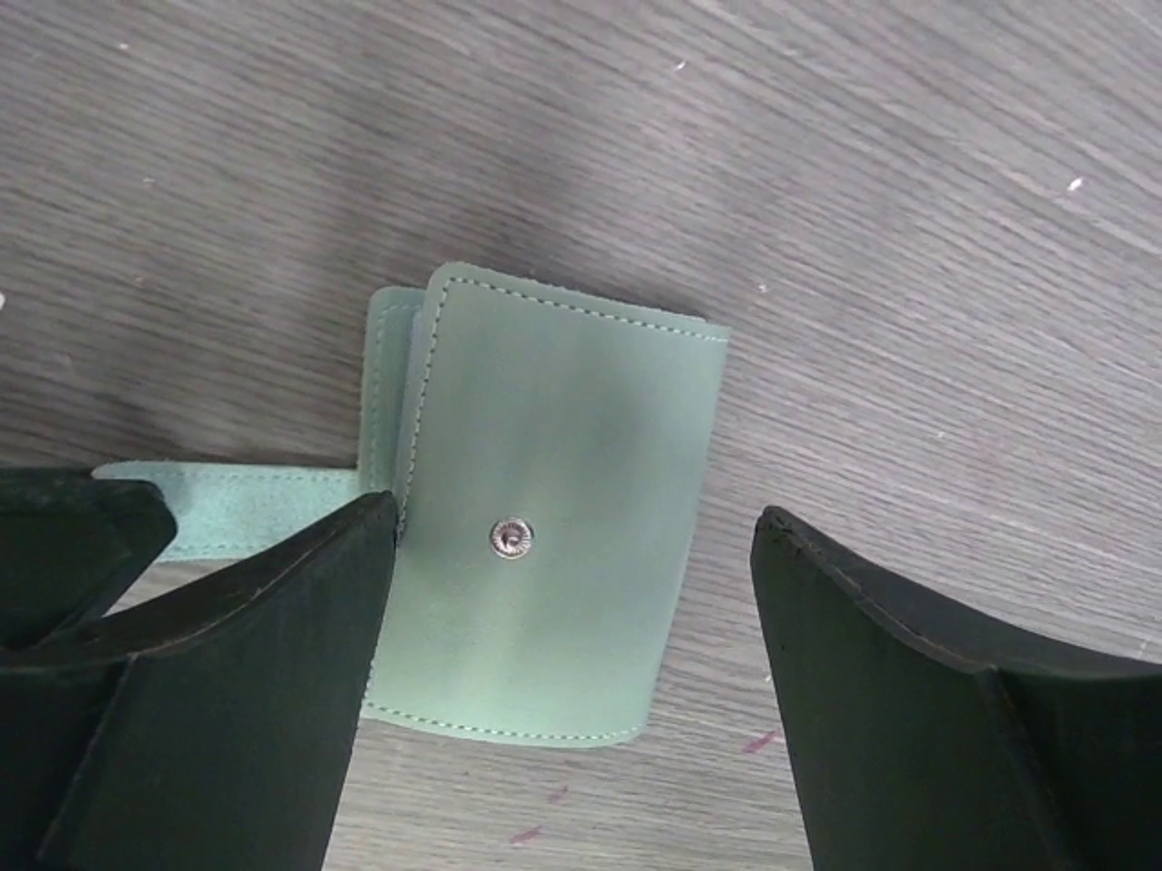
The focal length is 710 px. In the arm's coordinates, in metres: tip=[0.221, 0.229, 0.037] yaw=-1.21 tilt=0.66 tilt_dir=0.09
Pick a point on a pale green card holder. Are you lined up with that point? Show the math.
Pale green card holder: at (551, 409)
Spot straight below the gripper: (570, 520)
Gap right in the image: about -0.004 m
Gap up in the image: about 0.024 m
Image right, in the arm's axes = (cos(yaw), sin(yaw)) = (cos(-1.21), sin(-1.21)) = (0.353, -0.936)
Image up, in the arm's axes = (-sin(yaw), cos(yaw)) = (0.936, 0.353)
Move = gap right * image right + gap up * image up = -0.004 * (0.353, -0.936) + 0.024 * (0.936, 0.353) = (0.021, 0.012) m
Goal = tip + move = (0.221, 0.229) + (0.021, 0.012) = (0.242, 0.241) m
Length of the move = sqrt(0.021^2 + 0.012^2) = 0.024 m
Lined up (within 0.02 m)? 0.024 >= 0.02, so no
